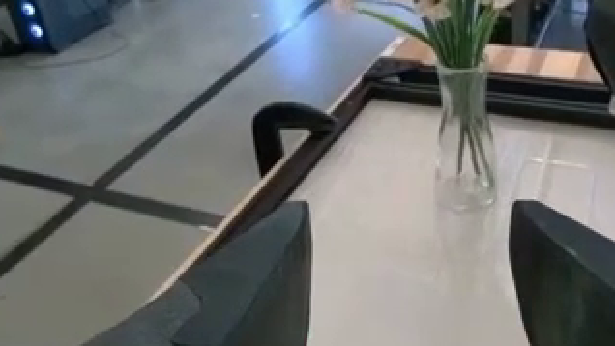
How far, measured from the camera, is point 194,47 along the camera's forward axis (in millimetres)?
3238

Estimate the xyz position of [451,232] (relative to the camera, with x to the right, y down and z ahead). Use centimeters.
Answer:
(13.0, 5.3, 56.1)

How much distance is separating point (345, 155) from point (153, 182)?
1651 millimetres

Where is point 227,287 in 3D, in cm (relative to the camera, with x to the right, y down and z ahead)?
(-0.9, 1.3, 7.5)

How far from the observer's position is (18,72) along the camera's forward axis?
10.724ft

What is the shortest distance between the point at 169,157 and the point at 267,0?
5.318ft

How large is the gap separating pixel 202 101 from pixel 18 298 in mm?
1157

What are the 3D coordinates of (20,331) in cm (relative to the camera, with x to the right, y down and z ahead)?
(-75.1, 41.3, 173.3)

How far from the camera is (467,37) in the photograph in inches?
18.13

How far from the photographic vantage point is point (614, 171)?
0.596 meters

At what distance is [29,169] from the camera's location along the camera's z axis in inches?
95.83

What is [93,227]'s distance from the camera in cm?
207.8

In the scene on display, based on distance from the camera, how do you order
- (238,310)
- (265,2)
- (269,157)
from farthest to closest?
(265,2), (269,157), (238,310)

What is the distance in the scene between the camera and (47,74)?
3196mm

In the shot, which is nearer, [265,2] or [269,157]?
[269,157]

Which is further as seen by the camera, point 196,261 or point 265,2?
point 265,2

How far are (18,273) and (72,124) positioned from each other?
3.003 feet

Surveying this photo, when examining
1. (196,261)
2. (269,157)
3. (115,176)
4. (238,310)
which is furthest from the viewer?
(115,176)

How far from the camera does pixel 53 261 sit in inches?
77.04

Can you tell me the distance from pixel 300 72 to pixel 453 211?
2289mm

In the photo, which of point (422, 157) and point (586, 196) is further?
point (422, 157)

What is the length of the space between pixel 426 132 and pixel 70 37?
3.222 m

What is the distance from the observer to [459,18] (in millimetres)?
439
